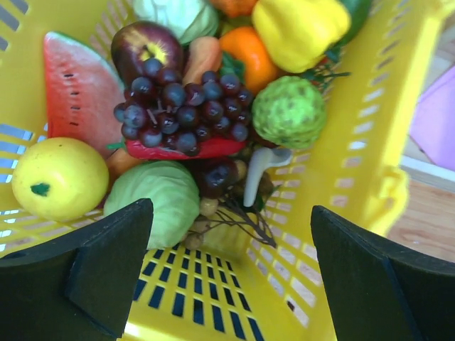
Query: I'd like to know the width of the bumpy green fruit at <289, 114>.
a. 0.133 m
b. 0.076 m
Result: b. 0.076 m
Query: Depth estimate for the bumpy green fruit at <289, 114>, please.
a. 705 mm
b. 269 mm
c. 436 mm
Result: b. 269 mm
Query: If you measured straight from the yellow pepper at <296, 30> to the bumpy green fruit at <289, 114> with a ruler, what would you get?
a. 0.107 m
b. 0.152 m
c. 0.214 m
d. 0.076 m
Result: d. 0.076 m
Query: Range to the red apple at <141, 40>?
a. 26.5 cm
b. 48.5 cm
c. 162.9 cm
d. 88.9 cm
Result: a. 26.5 cm
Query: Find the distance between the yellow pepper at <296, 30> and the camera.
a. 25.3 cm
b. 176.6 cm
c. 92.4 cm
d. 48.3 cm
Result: a. 25.3 cm
